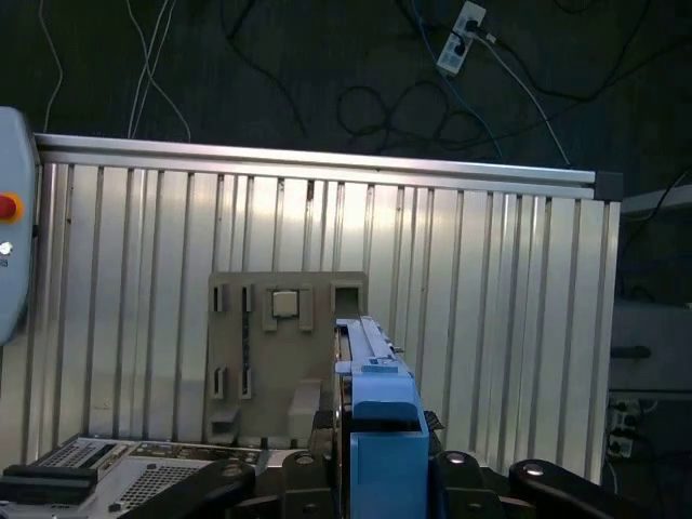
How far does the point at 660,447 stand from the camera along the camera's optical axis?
1.389 metres

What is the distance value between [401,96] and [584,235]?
97.5 cm

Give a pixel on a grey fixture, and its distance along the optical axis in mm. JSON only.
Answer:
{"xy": [283, 345], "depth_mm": 559}

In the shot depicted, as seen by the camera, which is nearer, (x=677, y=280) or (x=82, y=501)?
(x=82, y=501)

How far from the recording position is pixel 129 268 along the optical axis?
56.5 centimetres

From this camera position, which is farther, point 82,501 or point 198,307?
point 198,307

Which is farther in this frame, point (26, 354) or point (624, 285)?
point (624, 285)

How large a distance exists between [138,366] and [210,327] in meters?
0.111

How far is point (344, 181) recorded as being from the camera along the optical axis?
0.567 m

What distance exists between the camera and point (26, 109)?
4.633 feet

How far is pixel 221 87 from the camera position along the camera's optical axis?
1.398m

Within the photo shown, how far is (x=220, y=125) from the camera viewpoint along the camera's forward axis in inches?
55.09

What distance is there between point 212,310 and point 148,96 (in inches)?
46.04

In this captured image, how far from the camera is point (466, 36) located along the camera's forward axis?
1.367 meters

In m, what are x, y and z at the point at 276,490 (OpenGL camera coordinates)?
(-0.018, -0.058, -0.110)

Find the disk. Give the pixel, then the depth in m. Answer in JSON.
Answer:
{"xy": [372, 368], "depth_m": 0.138}

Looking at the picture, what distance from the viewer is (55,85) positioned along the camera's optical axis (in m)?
1.412

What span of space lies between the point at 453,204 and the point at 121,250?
44.4 centimetres

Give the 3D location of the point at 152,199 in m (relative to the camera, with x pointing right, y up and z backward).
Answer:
(-0.253, 0.088, -0.565)
